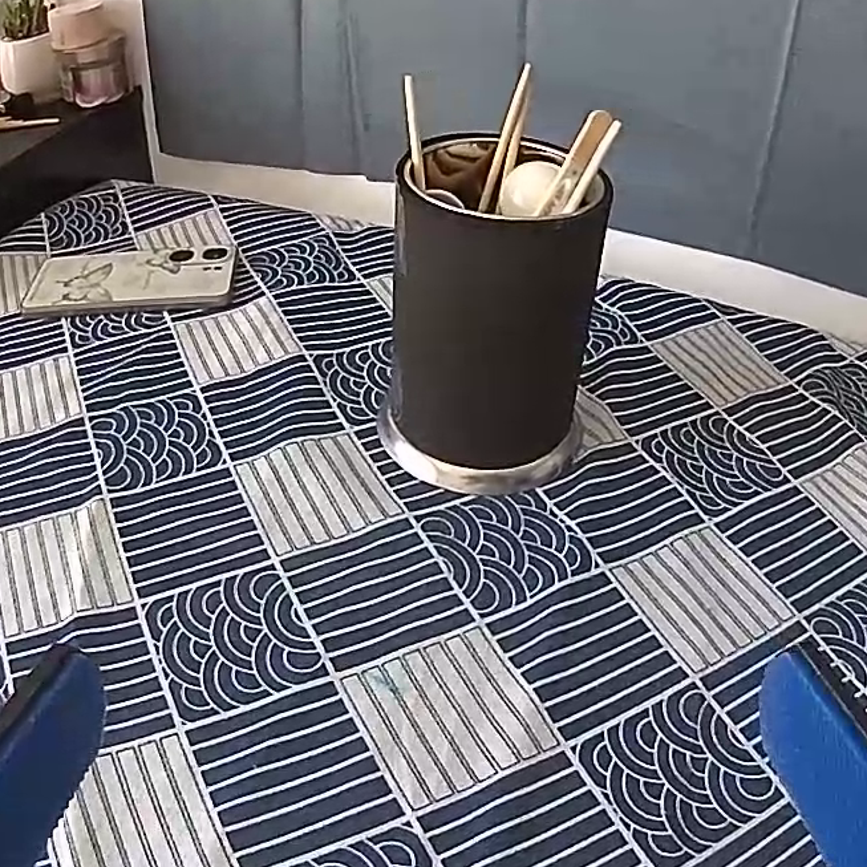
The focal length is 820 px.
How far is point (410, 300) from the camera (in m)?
0.400
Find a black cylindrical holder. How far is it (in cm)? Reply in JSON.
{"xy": [493, 298], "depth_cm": 37.3}
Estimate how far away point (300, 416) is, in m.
0.483
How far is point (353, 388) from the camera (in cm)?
50.8
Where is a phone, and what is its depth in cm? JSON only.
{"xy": [161, 274], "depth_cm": 58.6}
